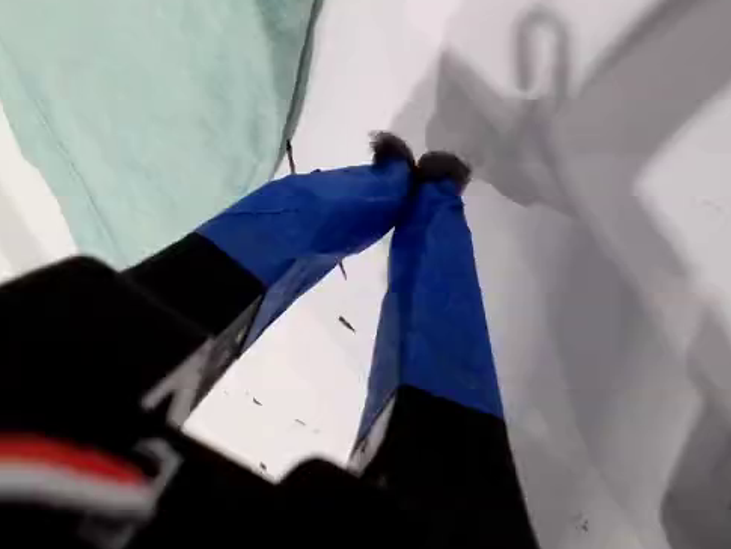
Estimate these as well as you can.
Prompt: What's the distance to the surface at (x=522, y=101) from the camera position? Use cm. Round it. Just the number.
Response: 16

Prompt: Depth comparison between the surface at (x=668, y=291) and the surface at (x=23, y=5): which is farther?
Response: surface at (x=23, y=5)

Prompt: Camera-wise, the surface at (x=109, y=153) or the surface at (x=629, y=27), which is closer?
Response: surface at (x=629, y=27)

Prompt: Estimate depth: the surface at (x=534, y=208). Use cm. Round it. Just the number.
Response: 17

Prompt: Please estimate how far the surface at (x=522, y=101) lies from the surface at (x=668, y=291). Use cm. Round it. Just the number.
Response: 5

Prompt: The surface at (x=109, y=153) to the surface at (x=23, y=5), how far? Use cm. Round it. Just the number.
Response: 7

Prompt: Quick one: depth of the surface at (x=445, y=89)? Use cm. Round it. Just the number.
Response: 18

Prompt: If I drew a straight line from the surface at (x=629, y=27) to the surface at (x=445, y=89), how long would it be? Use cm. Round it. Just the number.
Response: 5

